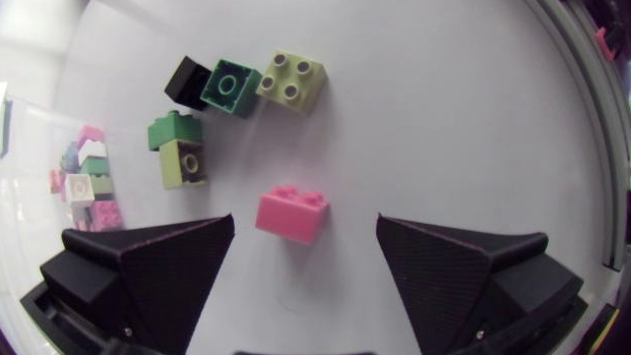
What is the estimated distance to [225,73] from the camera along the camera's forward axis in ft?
0.440

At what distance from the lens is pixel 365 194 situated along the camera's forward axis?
0.444 feet

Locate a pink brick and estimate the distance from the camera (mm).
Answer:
(293, 212), 113 mm

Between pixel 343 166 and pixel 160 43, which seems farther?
pixel 160 43

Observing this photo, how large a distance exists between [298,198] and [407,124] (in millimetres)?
78

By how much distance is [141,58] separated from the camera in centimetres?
18.0

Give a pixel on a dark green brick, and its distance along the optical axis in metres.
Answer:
(231, 86), 0.137 metres

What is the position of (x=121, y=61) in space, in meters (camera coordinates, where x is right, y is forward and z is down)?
(-0.255, 0.192, -0.148)

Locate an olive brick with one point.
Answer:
(181, 163)

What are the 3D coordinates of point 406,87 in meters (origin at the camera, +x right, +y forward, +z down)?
(0.057, 0.127, -0.054)

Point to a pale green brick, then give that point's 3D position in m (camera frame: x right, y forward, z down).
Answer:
[293,79], at (-0.012, 0.123, -0.056)

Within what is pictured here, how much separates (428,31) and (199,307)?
0.197 metres

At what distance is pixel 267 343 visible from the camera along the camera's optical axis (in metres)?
0.154

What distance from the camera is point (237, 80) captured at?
130 mm

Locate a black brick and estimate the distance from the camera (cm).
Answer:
[185, 79], 12.6 cm

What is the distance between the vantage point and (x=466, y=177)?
4.76 inches

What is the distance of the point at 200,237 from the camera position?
0.072m

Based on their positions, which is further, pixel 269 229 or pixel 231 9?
pixel 231 9

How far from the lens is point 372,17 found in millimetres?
129

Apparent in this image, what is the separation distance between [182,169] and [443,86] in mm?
177

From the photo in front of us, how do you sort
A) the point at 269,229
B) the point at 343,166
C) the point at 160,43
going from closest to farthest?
the point at 269,229
the point at 343,166
the point at 160,43

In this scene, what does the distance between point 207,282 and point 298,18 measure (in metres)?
0.172
